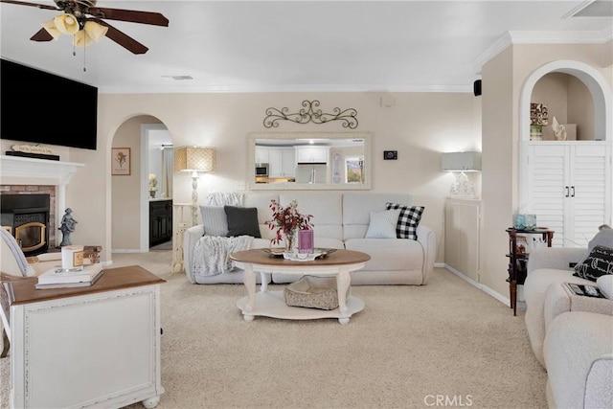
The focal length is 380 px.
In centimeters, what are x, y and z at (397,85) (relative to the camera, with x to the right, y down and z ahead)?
(125, -164, 523)

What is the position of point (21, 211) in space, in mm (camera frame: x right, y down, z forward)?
(-3441, 81, 4574)

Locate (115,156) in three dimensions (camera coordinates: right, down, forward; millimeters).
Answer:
(-3373, -845, 6688)

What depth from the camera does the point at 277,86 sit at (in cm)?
527

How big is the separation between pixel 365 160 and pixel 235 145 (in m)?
1.84

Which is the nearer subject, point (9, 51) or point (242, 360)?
point (242, 360)

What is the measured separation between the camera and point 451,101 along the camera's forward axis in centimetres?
528

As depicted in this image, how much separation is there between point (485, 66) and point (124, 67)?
415 centimetres

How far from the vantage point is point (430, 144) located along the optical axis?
17.4ft

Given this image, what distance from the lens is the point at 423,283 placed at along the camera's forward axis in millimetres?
4289

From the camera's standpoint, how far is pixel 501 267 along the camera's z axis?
3729 millimetres

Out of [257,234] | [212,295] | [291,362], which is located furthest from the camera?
[257,234]

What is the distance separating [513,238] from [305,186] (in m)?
2.85

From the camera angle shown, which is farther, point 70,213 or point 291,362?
point 70,213

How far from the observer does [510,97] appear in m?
3.57

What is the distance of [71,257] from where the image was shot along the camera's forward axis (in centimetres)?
190

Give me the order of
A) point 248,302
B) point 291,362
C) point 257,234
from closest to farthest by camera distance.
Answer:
point 291,362, point 248,302, point 257,234

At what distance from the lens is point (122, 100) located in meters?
5.34

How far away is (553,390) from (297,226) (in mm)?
2139

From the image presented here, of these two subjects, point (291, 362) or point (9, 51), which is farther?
point (9, 51)

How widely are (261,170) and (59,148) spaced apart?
2.72 metres

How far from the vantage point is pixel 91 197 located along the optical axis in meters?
5.35

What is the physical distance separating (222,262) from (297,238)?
121cm
